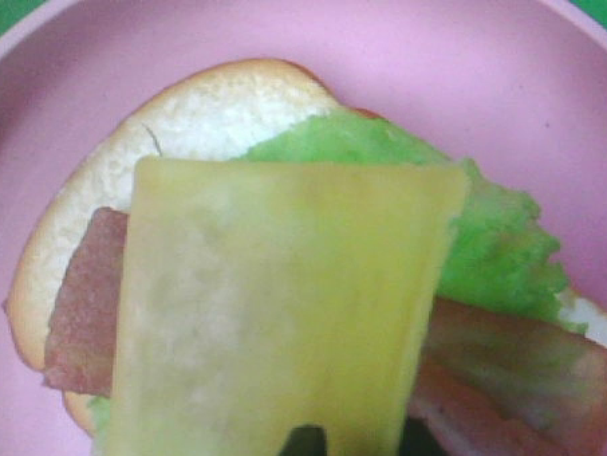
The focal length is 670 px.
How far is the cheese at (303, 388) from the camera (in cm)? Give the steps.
Actual span ≈ 5.7 cm
Endpoints: (116, 363), (406, 403)
Apparent span = √((406 − 116)² + (403 − 363)²) = 293 px
Depth = focal length × actual span ÷ apparent span = 670 × 5.7 ÷ 293 = 13.0 cm
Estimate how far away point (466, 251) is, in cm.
15.6
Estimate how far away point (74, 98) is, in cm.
16.1
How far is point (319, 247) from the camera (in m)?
0.12
